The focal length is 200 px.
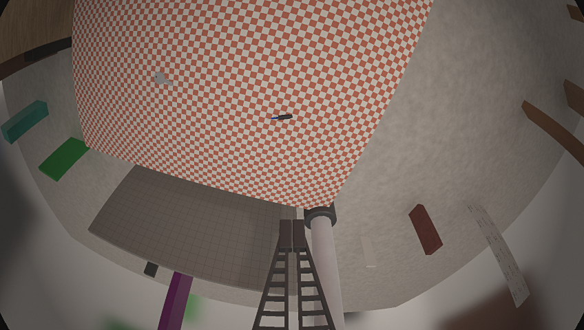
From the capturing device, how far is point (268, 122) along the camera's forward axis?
1.263 feet

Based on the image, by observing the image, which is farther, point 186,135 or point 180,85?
point 186,135

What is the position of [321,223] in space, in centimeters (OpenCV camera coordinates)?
(7.4, 14.7, 49.9)

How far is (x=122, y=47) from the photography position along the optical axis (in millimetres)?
268

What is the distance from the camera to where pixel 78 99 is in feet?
1.04

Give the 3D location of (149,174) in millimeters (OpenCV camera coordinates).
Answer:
(-643, 42, 766)

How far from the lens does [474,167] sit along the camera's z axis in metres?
1.30

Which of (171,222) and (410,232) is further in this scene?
(410,232)

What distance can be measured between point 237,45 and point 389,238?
2.14 meters

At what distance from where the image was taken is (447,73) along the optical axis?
35.00 inches

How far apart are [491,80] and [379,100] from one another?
1.41 m

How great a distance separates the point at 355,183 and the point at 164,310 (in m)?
1.53

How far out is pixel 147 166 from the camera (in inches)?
17.76

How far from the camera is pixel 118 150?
42.0 cm

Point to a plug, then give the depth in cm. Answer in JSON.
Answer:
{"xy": [283, 117], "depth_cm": 36.9}

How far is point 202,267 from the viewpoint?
559mm

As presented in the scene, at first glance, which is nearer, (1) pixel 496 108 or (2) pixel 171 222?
(2) pixel 171 222

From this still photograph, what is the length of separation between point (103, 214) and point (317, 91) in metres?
0.85

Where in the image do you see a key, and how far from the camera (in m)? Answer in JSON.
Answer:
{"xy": [161, 78], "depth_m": 0.318}
